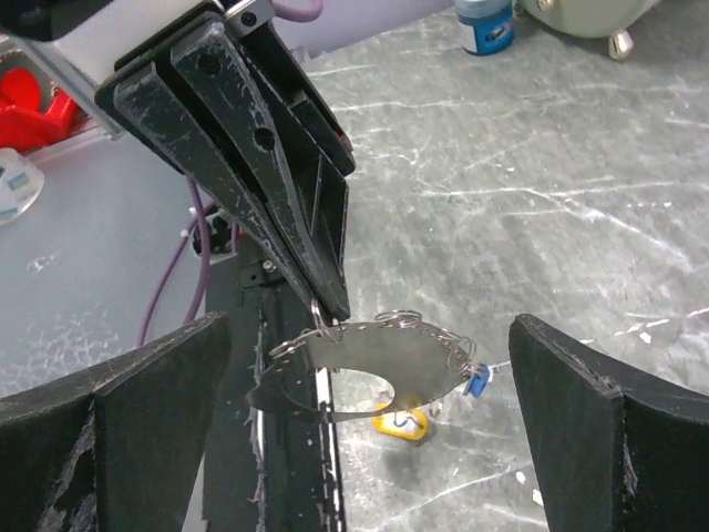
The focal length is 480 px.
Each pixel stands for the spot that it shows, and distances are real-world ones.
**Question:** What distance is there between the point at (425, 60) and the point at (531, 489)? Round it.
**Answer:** Approx. 20 inches.

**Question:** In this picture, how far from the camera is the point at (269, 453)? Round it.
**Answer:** Approx. 16 inches.

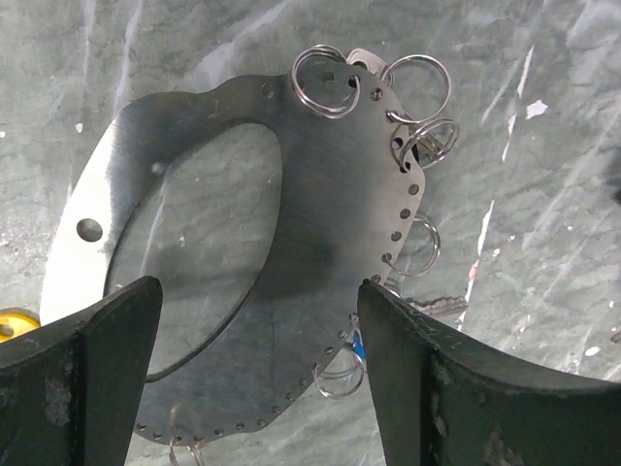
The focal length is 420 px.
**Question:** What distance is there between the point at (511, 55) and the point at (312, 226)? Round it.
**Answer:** Approx. 4 inches.

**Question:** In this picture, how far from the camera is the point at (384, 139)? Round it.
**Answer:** Approx. 6 inches.

